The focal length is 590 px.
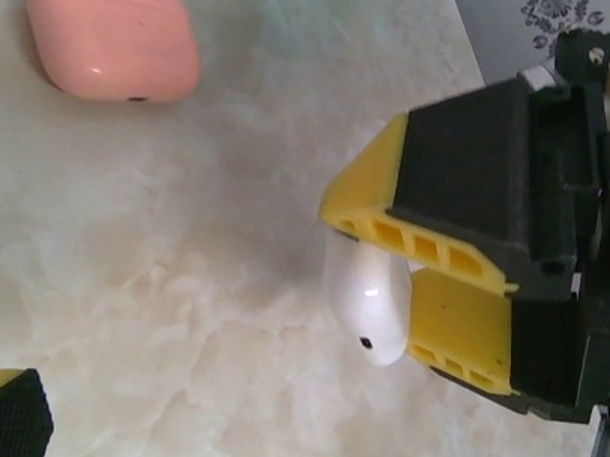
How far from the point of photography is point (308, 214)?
278 mm

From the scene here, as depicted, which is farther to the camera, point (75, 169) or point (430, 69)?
point (430, 69)

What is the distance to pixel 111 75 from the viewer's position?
7.33 inches

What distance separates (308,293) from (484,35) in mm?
457

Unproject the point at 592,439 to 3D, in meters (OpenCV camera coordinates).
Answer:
(0.253, 0.185, 0.517)

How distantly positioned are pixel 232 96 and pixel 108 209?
0.281ft

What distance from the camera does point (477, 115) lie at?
163 mm

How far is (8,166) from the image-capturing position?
172 mm

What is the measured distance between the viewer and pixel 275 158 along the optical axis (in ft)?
0.884

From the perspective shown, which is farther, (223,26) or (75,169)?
(223,26)

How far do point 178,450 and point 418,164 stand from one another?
0.388ft

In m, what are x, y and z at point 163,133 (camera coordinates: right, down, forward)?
(-0.053, -0.036, 0.221)

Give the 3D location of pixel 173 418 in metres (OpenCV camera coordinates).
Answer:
(-0.042, 0.061, 0.196)

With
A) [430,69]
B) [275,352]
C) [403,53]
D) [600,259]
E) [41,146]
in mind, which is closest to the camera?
[600,259]

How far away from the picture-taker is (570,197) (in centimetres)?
14.3

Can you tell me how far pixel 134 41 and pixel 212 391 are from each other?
0.121 meters

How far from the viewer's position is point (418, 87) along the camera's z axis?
416 millimetres

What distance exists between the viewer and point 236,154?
250 mm

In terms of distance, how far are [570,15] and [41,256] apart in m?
0.556

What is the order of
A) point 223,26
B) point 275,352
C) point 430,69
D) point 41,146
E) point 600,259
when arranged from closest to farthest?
point 600,259
point 41,146
point 275,352
point 223,26
point 430,69

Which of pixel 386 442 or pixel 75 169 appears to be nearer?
pixel 75 169

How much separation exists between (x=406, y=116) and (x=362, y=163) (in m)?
0.019

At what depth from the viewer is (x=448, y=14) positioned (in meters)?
0.509
